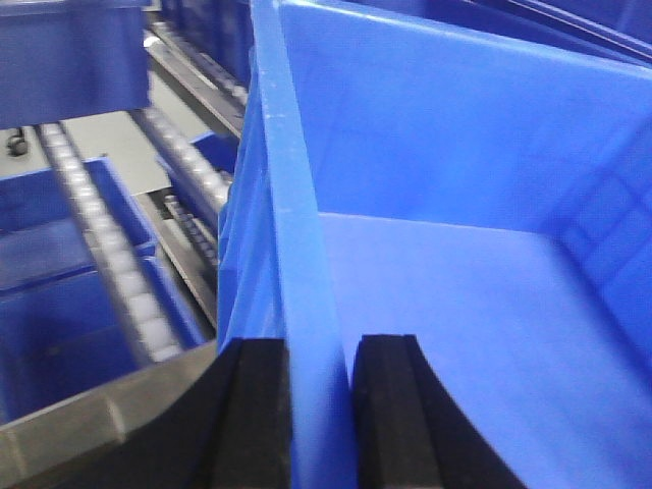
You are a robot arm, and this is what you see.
Question: Estimate the camera's range to pixel (293, 128). (Unit: cm)
Answer: 16.6

Question: farther from camera: pixel (237, 326) than pixel (122, 238)? (Y/N)
Answer: N

Question: How far back from the lens is pixel (388, 394) (cm)?
Answer: 8.8

Question: Tell me how far into the scene pixel (639, 22) sits, measured from the camera. (Unit: cm)
Answer: 62.3

Question: Work out how far pixel (367, 186) is from the camera's viewpoint. (Unit: cm)
Answer: 38.6

Question: From where this photo was taken, how far away is pixel (548, 286) (cm)?
Answer: 39.9

Question: What is the direct line distance between pixel (122, 238) and pixel (367, 186) (cm)?
Answer: 33.4

